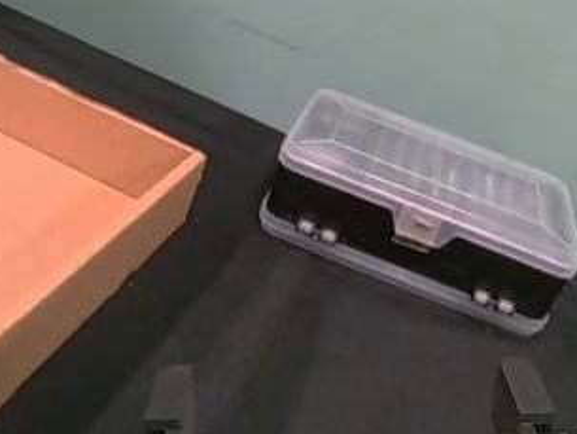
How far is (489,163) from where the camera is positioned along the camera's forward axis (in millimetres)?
416

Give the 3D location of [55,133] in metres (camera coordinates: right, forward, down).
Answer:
(-0.117, 0.372, -0.042)

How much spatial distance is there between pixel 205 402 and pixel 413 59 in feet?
1.611

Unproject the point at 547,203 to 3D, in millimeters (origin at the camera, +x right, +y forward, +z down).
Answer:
(140, 403, -8)

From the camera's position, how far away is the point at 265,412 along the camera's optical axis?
29.7 centimetres

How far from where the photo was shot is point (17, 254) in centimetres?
31.6

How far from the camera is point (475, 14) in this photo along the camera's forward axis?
66.2 cm

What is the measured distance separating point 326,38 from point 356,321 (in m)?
0.430

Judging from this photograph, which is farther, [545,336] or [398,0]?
[398,0]

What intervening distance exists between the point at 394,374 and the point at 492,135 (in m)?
0.428

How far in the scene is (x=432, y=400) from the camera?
331 mm

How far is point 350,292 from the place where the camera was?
37.1 cm

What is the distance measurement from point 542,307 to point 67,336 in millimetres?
226

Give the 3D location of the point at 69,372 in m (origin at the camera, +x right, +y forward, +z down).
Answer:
(-0.080, 0.280, 0.056)

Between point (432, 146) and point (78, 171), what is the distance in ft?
0.622

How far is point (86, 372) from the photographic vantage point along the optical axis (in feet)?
0.926

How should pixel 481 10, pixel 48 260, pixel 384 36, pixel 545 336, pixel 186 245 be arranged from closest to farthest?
pixel 48 260, pixel 186 245, pixel 545 336, pixel 481 10, pixel 384 36

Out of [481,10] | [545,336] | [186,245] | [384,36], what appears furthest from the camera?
[384,36]

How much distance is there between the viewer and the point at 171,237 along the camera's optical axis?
361mm

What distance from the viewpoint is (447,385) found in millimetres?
342

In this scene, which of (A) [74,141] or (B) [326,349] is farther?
(A) [74,141]

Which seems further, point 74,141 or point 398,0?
point 398,0

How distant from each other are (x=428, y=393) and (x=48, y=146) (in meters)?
0.219
